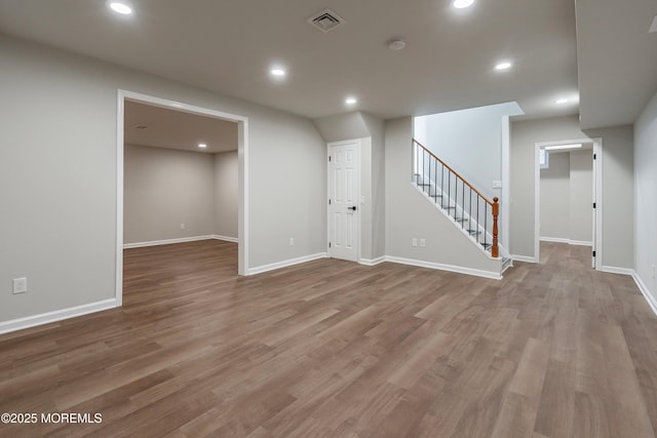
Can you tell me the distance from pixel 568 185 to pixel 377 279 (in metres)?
6.76

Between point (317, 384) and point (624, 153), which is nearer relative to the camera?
point (317, 384)

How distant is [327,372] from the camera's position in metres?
2.18

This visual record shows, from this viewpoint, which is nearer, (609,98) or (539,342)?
(539,342)

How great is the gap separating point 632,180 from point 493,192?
1887mm

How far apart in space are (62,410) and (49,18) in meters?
2.81

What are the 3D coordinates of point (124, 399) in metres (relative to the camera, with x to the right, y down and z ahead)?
(-1.18, 1.05, 1.86)

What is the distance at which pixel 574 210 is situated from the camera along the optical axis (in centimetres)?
795

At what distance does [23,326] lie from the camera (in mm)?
2848

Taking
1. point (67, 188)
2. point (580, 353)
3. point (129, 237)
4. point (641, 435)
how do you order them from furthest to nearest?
point (129, 237), point (67, 188), point (580, 353), point (641, 435)

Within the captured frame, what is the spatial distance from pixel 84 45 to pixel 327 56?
225cm

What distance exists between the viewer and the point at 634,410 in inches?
70.4

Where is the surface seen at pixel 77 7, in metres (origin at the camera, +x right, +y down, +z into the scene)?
(-1.85, -1.56, 2.37)

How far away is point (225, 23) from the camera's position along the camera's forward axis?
2564mm

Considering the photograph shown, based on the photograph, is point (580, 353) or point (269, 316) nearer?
point (580, 353)

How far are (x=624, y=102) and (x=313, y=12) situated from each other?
3.76m

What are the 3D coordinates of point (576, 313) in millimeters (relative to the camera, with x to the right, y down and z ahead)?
(2559, 975, 3312)

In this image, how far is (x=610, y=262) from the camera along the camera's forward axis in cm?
508

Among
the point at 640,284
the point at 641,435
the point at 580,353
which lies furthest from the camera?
the point at 640,284

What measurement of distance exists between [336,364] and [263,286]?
2146 mm

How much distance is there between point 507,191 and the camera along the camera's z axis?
5.57 metres

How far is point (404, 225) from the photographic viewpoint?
5.70 meters

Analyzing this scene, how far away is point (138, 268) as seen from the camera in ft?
17.7
